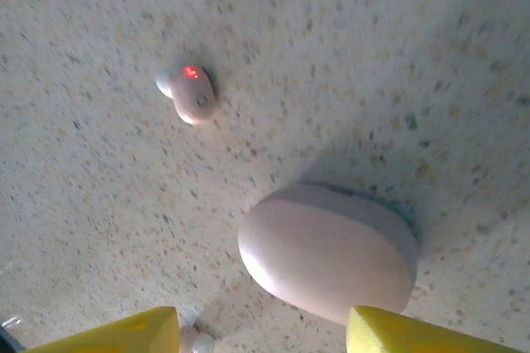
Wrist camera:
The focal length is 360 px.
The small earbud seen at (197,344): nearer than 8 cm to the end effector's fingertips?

No

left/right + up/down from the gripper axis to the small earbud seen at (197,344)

3.4 cm left; 9.0 cm down

